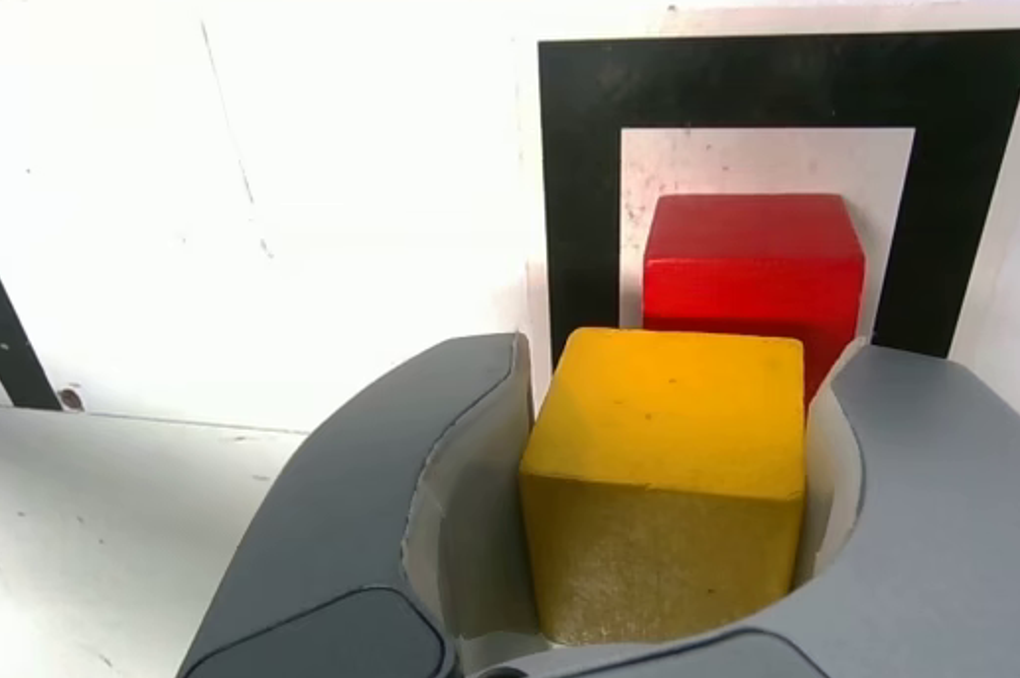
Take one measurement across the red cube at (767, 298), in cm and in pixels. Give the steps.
True span ≈ 4.0 cm
Opposite edges: (644, 298), (863, 298)
Span in pixels = 863 − 644 = 219 px
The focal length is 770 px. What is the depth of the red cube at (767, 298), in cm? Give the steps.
Depth = focal length × true span ÷ span in pixels = 770 × 4.0 ÷ 219 = 14.1 cm
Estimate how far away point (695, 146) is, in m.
0.17
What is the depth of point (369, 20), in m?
0.17
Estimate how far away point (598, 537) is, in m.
0.11
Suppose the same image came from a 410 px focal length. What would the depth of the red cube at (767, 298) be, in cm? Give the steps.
Depth = focal length × true span ÷ span in pixels = 410 × 4.0 ÷ 219 = 7.5 cm
